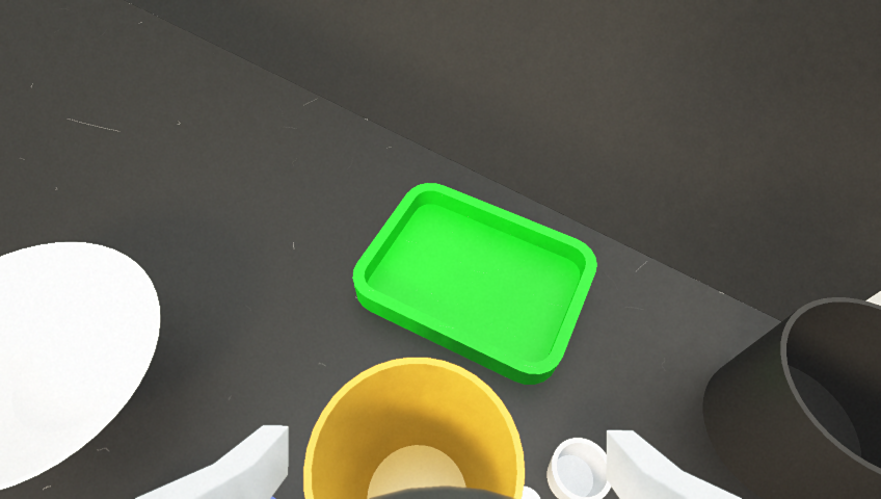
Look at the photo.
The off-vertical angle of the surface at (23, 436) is 41 deg.
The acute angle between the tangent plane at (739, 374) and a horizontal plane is 90 deg.
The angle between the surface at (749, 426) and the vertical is 0 deg.
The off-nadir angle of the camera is 34 deg.
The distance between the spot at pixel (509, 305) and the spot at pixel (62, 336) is 29 cm.
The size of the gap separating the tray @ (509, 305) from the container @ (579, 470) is 4 cm.
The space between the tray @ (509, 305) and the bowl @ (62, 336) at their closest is 12 cm.
